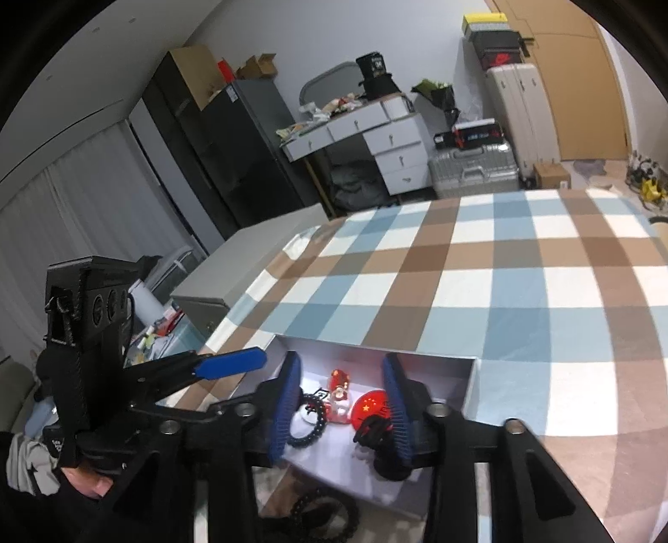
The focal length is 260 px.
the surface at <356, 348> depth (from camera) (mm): 184
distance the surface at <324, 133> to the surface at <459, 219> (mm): 1467
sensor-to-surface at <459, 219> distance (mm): 388
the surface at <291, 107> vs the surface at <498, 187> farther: surface at <291, 107>
